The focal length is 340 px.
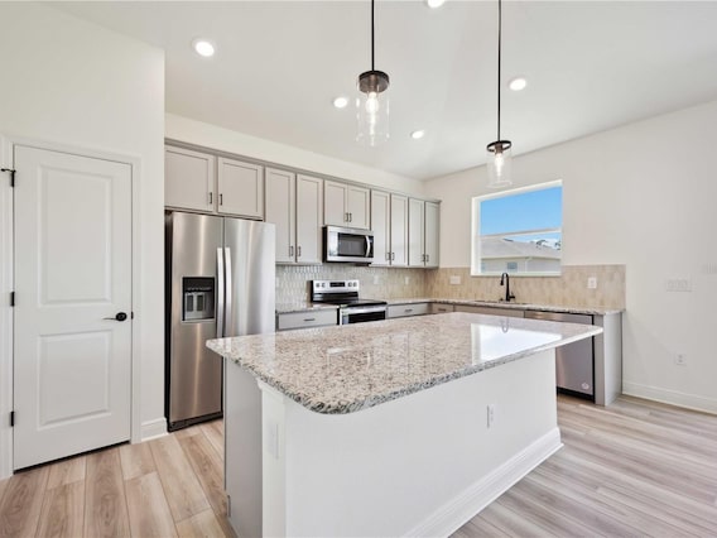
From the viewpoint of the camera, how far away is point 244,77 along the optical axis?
2.74m

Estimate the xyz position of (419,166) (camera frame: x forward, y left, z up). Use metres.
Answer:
(4.75, -0.84, 1.44)

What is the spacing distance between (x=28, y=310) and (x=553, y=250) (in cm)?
477

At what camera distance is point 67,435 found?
2.09 metres

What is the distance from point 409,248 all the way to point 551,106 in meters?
2.23

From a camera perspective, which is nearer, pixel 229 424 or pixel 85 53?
pixel 229 424

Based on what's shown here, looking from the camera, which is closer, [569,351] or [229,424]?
[229,424]

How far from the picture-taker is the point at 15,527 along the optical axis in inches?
59.4

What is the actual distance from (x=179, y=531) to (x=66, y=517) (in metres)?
0.61

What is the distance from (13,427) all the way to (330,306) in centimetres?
244

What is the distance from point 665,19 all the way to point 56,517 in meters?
4.49

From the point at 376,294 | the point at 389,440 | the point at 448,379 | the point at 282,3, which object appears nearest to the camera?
the point at 448,379

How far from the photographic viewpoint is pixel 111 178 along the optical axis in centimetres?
223

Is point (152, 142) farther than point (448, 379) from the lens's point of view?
Yes

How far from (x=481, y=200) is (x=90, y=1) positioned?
14.5 feet

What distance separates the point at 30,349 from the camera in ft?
6.48

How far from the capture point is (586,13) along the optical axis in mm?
2221

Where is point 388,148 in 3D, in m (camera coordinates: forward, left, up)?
(4.15, -0.35, 1.48)

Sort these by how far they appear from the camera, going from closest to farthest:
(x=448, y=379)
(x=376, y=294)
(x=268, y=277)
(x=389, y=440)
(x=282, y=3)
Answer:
(x=448, y=379), (x=389, y=440), (x=282, y=3), (x=268, y=277), (x=376, y=294)

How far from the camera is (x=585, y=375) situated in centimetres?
328

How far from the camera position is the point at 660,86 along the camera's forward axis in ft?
9.45

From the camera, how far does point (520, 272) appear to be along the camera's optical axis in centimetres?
429

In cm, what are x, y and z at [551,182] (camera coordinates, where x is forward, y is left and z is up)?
(401, -222, 100)
